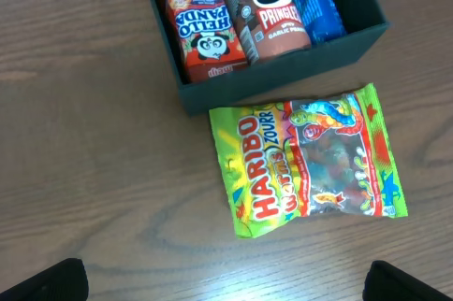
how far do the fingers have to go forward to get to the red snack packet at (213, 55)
roughly 24 centimetres
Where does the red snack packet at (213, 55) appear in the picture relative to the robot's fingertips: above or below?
above
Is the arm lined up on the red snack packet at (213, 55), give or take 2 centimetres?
no
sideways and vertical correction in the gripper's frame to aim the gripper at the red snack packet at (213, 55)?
1 centimetre to the left / 4 centimetres up
